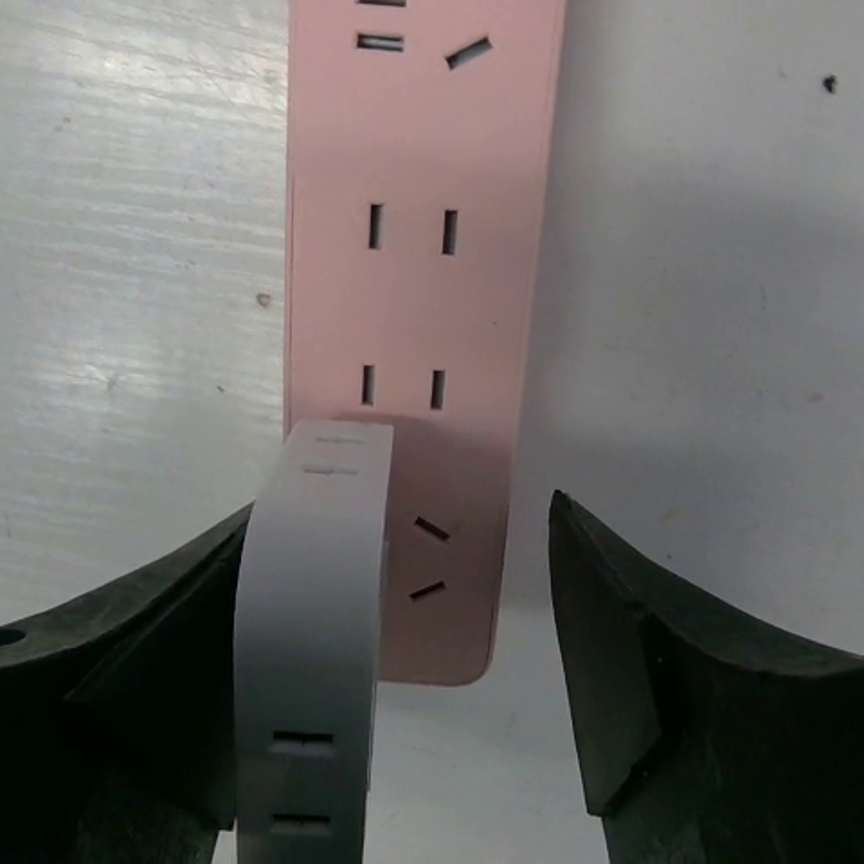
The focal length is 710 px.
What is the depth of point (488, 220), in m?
0.120
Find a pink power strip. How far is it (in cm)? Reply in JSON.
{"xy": [422, 99], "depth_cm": 11.5}
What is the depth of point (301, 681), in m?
0.087
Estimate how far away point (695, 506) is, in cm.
16.6
